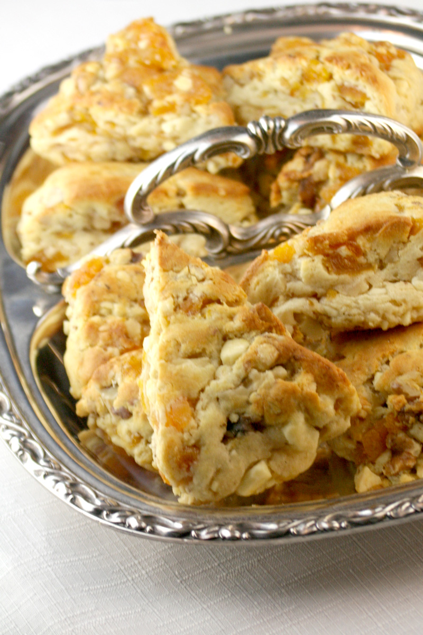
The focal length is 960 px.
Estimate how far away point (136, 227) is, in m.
0.430
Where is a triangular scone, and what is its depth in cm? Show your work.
Location: (229, 385)
Endpoints: (153, 246), (282, 480)
Size in pixels = √((282 - 153)² + (480 - 246)²) = 267 px
Real size ≈ 9.0 cm
Depth = focal length × real size / size in pixels = 960 × 9.0 / 267 = 32.4 cm
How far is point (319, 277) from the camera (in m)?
0.348
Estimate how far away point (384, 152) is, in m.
0.433
